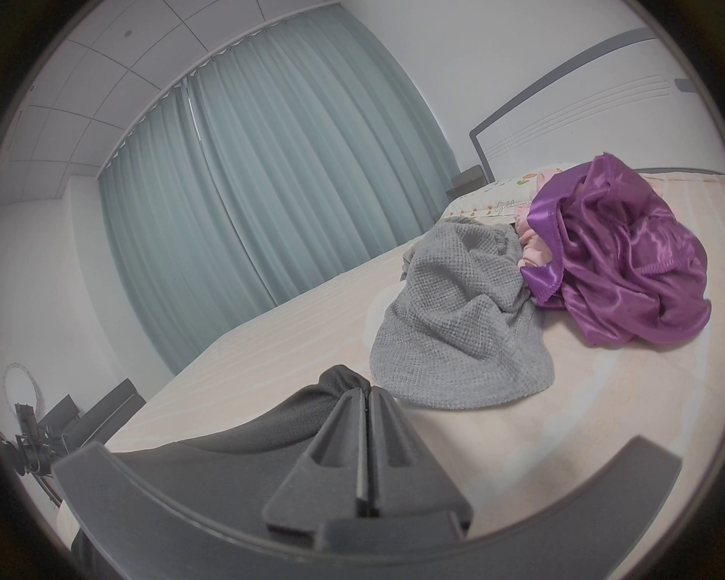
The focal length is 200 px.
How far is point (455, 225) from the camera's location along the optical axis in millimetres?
149

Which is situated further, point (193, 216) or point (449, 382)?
point (193, 216)

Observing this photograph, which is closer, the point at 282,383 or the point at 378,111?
the point at 282,383

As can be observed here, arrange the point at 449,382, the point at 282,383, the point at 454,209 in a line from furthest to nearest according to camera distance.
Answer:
the point at 454,209 > the point at 282,383 > the point at 449,382

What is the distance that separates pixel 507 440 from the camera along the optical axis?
0.248ft

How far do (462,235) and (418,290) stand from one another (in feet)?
0.202

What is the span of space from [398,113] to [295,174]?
35.62 inches

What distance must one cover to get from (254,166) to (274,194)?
278mm

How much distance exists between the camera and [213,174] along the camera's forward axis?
1133mm

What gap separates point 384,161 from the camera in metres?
1.229

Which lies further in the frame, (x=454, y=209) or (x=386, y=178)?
(x=386, y=178)

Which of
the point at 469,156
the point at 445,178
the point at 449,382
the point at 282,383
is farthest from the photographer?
the point at 445,178

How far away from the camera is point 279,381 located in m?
0.257

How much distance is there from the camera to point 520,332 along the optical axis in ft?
0.381

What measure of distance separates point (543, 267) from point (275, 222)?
1.462 metres

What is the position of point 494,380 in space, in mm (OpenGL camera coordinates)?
(79, -54, -98)

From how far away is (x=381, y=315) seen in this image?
9.51 inches

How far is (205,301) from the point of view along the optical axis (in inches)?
55.26

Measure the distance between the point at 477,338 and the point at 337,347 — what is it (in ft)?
0.672

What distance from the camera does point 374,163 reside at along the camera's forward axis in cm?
122.8

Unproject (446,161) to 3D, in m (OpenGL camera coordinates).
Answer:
(0.650, 0.991, -1.277)

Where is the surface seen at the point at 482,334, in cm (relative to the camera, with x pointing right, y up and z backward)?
(8.0, -3.0, -11.6)

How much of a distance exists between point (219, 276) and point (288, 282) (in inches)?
23.86
